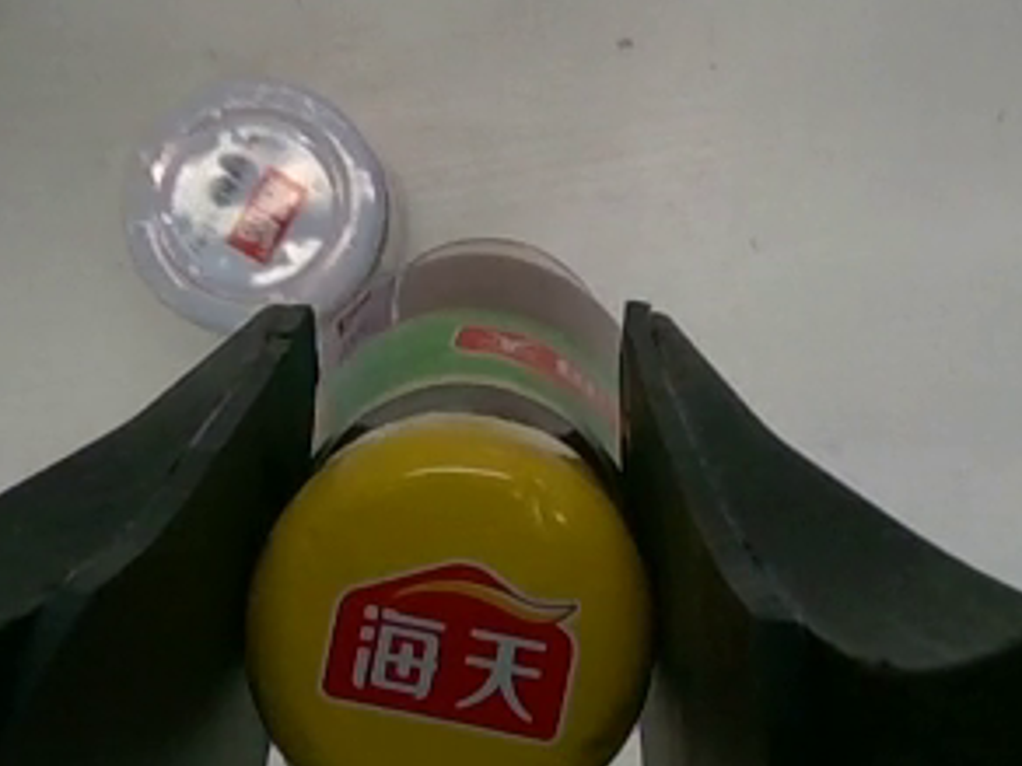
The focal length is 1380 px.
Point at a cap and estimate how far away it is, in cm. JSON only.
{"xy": [449, 585], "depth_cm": 10.4}
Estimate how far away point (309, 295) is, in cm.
32.3
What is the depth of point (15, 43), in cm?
42.0
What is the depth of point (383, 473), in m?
0.105
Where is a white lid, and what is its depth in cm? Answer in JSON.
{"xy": [257, 190], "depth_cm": 32.5}
